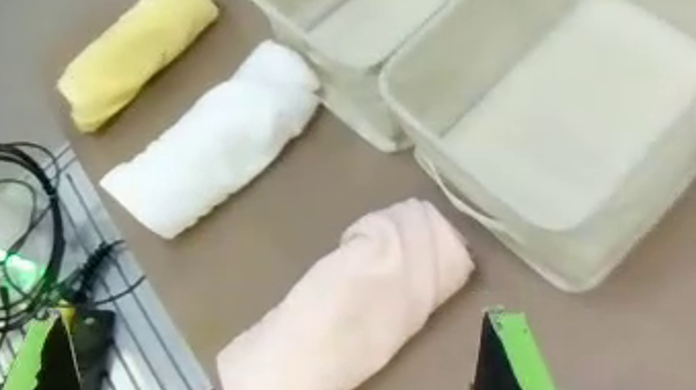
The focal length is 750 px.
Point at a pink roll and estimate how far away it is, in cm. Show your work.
Position in the image: (368, 296)
Edges: (300, 280), (382, 366)
Size in pixels = sqrt((382 - 300)^2 + (366 - 280)^2) = 119 px
Physical size: about 10.0 cm
Distance = focal length * physical size / size in pixels = 750 * 10.0 / 119 = 63.0 cm
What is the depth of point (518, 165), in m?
0.654
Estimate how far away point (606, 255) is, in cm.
53.8
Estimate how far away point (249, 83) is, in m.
0.748
